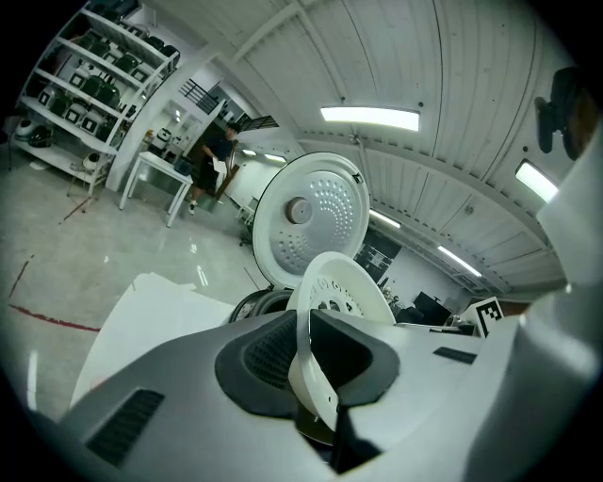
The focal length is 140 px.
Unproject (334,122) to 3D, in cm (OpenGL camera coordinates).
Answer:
(52.7, 202.2, -199.8)

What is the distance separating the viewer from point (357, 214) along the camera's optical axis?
306 mm

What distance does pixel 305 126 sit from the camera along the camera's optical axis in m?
2.511

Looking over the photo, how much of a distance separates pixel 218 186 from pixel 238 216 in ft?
4.300

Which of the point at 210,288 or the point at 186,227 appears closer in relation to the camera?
the point at 210,288

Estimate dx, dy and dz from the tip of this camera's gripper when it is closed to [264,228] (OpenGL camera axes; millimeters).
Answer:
(-62, 70, -84)

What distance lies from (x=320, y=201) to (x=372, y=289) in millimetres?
167

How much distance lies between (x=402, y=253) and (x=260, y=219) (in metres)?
5.226

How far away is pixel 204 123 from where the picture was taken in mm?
2812

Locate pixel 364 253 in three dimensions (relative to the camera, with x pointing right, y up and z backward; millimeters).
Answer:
(2144, -468, -4769)

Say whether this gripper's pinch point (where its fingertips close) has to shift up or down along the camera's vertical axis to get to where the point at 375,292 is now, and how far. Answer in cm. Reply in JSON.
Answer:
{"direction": "down", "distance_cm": 2.6}

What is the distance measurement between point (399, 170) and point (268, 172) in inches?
140.25

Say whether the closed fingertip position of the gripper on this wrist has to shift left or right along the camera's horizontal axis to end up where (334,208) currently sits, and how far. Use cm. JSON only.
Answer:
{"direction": "right", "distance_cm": 5.3}

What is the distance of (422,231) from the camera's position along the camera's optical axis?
2.838 m

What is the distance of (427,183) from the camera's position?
5.914 feet

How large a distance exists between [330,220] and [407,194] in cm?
311.3

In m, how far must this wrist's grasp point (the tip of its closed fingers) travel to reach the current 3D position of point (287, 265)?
0.148

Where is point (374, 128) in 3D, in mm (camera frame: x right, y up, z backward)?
(1032, 1627, -1615)

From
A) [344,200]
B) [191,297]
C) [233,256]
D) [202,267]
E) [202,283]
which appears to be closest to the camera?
[344,200]

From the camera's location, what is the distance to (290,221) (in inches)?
8.70

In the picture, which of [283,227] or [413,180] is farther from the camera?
[413,180]

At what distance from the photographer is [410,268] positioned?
393.8 centimetres

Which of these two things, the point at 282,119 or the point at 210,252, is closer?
the point at 210,252

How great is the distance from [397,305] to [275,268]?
481.0cm

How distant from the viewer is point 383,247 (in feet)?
14.706

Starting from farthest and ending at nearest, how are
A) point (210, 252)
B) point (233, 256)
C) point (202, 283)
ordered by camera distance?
1. point (233, 256)
2. point (210, 252)
3. point (202, 283)

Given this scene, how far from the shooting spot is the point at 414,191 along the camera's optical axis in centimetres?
222.0
